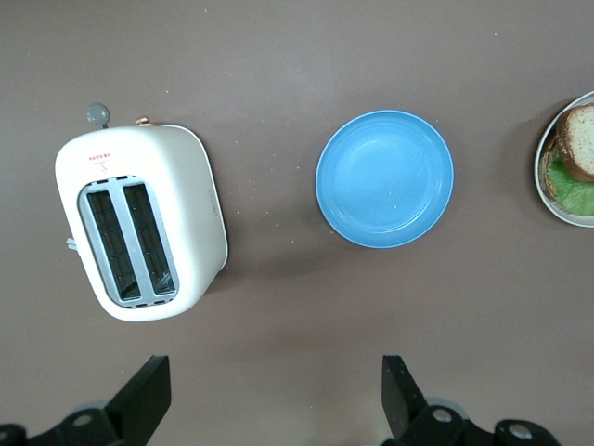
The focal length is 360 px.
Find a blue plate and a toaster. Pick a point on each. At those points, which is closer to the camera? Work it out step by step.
Blue plate: at (384, 176), depth ≈ 53.4 cm
Toaster: at (136, 188), depth ≈ 41.4 cm
Compare the depths: 41.4 < 53.4
Answer: toaster
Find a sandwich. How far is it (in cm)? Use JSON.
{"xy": [568, 153], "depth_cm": 46.7}
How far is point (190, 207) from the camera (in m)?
0.412
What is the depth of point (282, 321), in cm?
60.0
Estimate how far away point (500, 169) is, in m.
0.535
